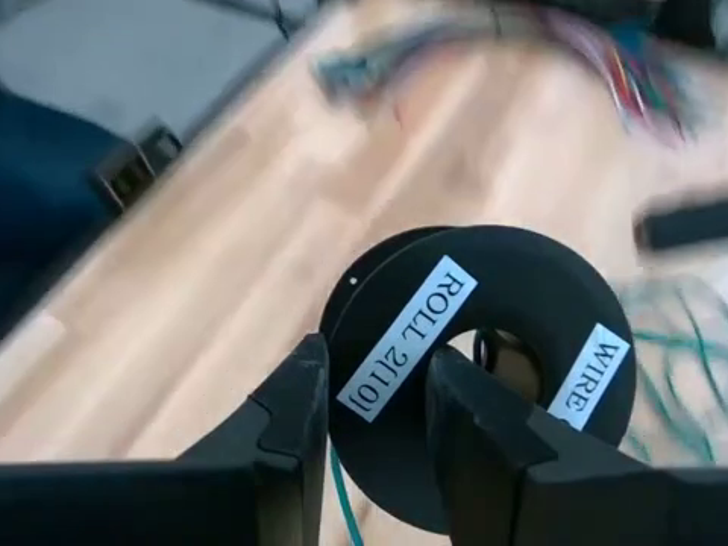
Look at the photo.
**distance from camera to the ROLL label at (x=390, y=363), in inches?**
~4.0 inches.

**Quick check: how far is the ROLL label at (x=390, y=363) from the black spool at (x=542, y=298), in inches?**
~1.4 inches.

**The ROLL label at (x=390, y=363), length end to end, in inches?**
~1.5 inches.

